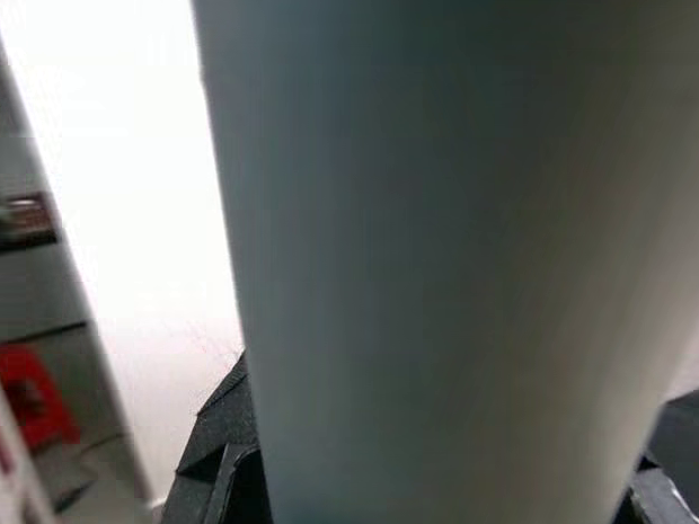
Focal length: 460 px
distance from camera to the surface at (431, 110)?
46 mm

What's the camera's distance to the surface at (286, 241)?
53 mm

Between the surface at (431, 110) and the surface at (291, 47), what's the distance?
16 mm

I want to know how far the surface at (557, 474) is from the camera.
59 mm

